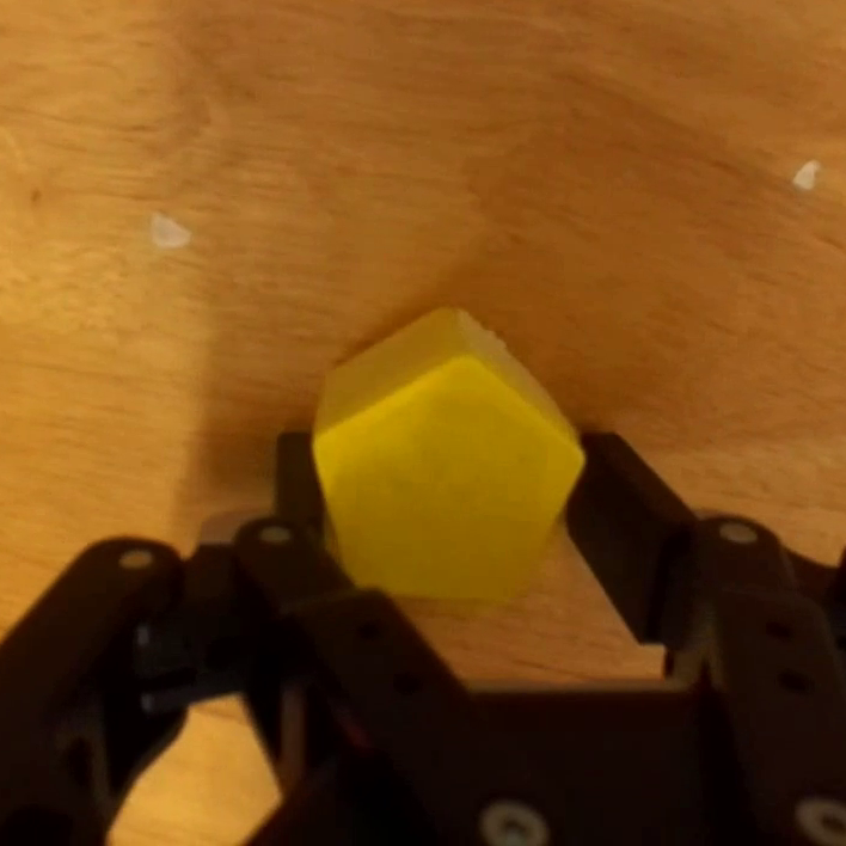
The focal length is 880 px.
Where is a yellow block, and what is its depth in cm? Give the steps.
Location: (448, 455)
Edges: (371, 349), (515, 592)
Apparent size = sqrt((515 - 371)**2 + (592 - 349)**2) = 282 px
Real size ~ 4.8 cm
Depth = focal length * real size / apparent size = 880 * 4.8 / 282 = 15.0 cm
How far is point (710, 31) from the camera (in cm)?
14.3
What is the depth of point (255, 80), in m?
0.150
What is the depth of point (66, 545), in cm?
18.0
